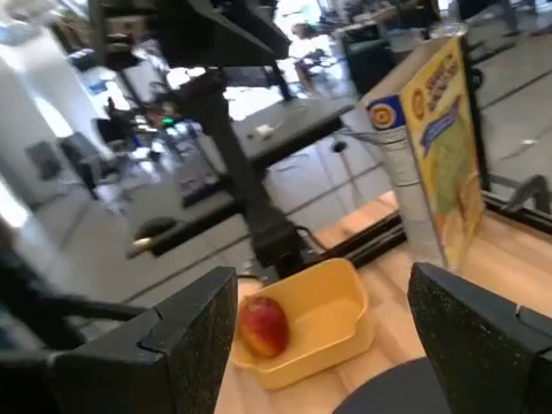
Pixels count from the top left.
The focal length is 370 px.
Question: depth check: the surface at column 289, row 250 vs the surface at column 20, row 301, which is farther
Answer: The surface at column 289, row 250

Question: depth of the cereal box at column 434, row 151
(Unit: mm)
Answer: ~500 millimetres

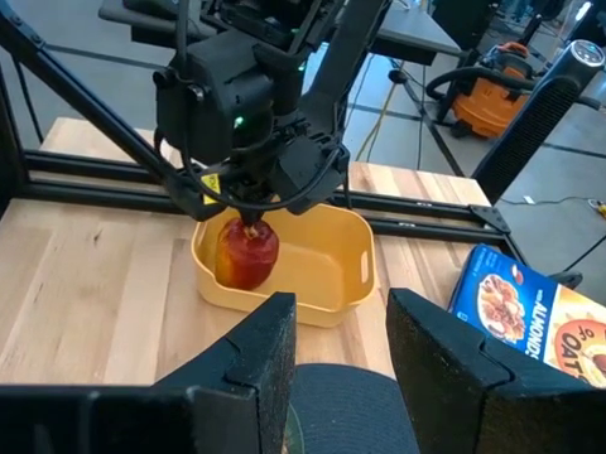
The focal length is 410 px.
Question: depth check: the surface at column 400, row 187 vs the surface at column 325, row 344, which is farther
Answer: The surface at column 400, row 187

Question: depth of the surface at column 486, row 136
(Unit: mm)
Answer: ~3005 millimetres

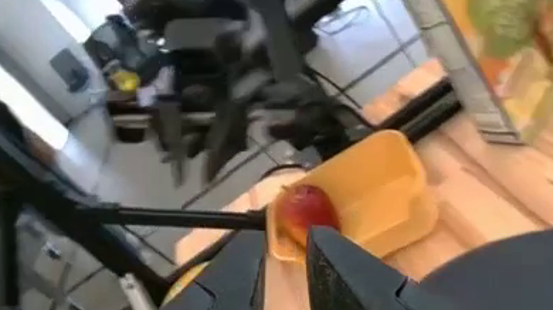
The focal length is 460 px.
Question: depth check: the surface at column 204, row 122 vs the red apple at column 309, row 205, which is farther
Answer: The red apple at column 309, row 205

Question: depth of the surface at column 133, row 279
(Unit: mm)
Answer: ~680 millimetres

